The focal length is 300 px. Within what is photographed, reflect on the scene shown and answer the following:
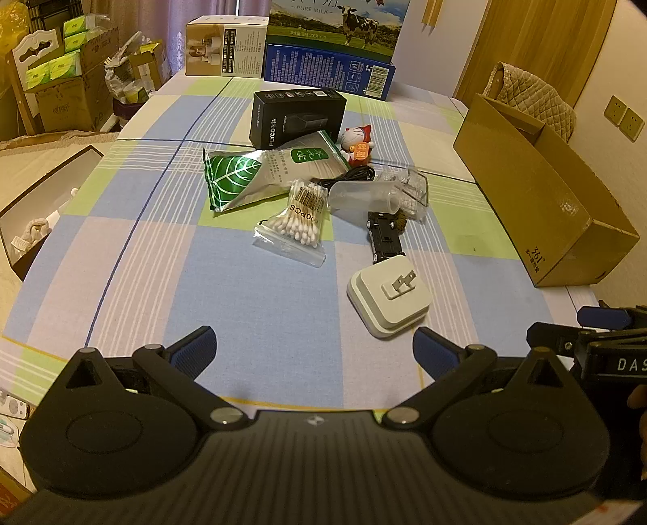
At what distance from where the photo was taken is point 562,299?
32.8 centimetres

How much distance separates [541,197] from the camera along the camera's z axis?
31.7 cm

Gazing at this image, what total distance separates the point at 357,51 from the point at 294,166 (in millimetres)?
393

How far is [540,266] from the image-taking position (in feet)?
1.059

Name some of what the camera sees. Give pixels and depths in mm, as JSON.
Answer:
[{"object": "milk carton box", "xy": [332, 24], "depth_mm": 483}, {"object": "open cardboard box", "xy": [538, 194], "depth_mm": 322}, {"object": "red-and-white figurine", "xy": [358, 145], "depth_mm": 401}, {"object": "toy car", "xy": [384, 238], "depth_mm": 311}, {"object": "white plug adapter", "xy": [387, 301], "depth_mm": 247}, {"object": "black box", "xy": [297, 117], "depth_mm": 387}]

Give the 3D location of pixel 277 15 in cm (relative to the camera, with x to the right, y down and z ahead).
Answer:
(-7.7, -49.0, 46.6)

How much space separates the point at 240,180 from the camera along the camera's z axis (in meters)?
0.323

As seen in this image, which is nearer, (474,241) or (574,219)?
(574,219)

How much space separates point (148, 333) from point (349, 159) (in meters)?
0.333

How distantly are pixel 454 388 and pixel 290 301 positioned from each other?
8.20 inches

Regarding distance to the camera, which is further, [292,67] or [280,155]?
[292,67]

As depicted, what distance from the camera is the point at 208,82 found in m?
0.546

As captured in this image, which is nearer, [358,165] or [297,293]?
[297,293]

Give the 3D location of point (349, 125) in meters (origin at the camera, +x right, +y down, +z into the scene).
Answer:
(0.061, -0.235, 0.505)

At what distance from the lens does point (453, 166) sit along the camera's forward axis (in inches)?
19.14

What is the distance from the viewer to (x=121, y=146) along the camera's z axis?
14.87 inches

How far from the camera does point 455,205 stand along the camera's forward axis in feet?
1.358

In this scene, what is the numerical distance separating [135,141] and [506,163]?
57.7 centimetres
